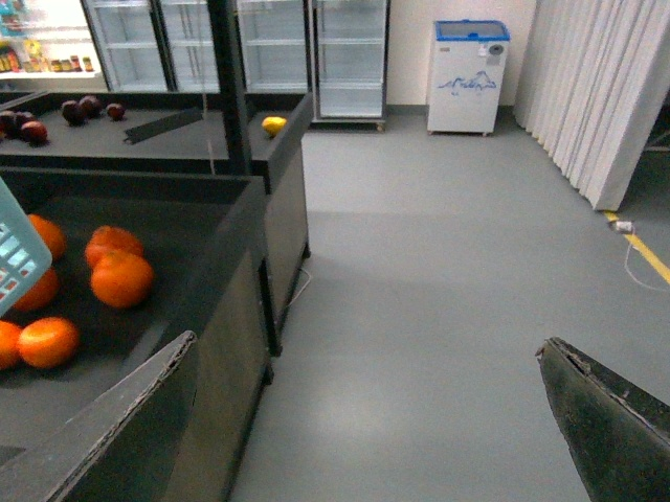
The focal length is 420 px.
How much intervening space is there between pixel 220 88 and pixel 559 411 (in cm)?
97.9

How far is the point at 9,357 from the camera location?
0.626 meters

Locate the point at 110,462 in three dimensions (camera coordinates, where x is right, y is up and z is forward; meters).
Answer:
(-0.037, -0.034, 0.067)

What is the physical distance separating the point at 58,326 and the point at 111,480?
2.286 feet

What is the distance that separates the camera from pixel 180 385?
8.8 cm

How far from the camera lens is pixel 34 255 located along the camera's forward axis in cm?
51.3

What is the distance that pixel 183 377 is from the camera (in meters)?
0.089

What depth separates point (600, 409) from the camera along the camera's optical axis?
0.080 m

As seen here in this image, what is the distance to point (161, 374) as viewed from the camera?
0.081 meters

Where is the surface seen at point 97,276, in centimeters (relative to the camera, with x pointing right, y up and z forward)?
(-40.9, -3.5, 71.2)

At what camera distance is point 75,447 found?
0.210 ft

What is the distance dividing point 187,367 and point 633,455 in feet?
0.289

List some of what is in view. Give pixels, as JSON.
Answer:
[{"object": "small yellow fruit", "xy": [274, 124]}, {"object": "curtain", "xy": [597, 94]}, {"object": "chest freezer", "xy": [466, 63]}]

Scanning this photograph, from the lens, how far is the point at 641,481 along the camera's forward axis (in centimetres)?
7.1

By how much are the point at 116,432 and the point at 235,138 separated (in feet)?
3.208
